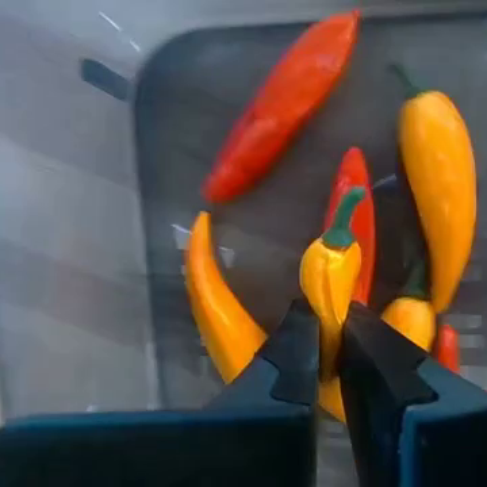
Q: To pan the camera from the yellow-orange pepper at (432, 133) toward the thin red pepper at (309, 68), which way should it turn, left or right?
(a) right (b) left
A: b
Q: To widen the gap between the yellow-orange pepper at (432, 133) and the thin red pepper at (309, 68) by nudging only the thin red pepper at (309, 68), which side of the thin red pepper at (309, 68) do you touch, right or left, in the camera's view?
(a) left (b) right
A: b
Q: Suppose I mirror this picture across its horizontal axis. Would the small red pepper at (447, 338) then appear on the left or right?
(a) left (b) right
A: b
Q: Which of the thin red pepper at (309, 68) or the small red pepper at (447, 338) has the larger y coordinate if y increases downward in the image?
(a) the thin red pepper (b) the small red pepper
A: b
Q: If the image is covered over from the top downward, is the yellow-orange pepper at (432, 133) hidden before the small red pepper at (447, 338)?
(a) yes (b) no
A: a
Q: Is the small red pepper at (447, 338) neither left of the centre nor in the exact middle of the photo?
(a) yes (b) no
A: a
